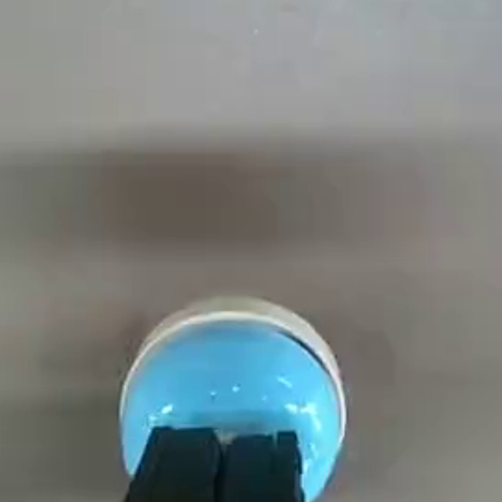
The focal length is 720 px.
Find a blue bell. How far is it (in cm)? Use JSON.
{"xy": [230, 389], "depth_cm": 17.6}
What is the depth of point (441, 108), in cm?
18.9
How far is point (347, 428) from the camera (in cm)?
21.0
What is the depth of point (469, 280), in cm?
20.0
